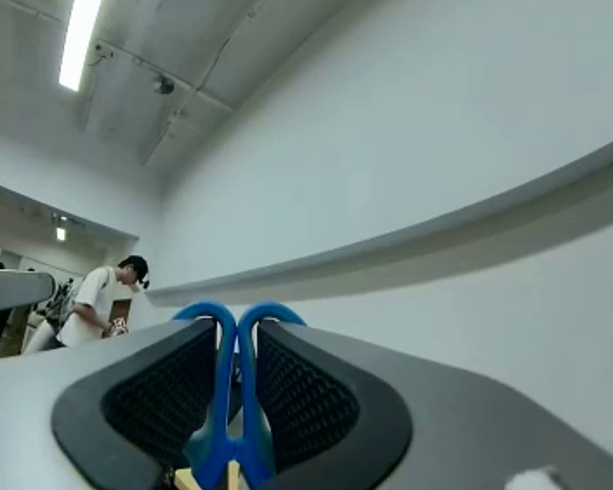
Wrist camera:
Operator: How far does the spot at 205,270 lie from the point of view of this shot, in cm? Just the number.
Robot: 164.4
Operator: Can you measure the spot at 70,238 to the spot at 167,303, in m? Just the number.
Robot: 4.461
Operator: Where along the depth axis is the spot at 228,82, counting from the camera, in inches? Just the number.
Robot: 71.2
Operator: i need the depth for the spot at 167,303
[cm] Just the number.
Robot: 229.4
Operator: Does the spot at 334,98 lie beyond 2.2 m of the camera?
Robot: no
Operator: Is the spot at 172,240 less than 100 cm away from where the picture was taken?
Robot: no
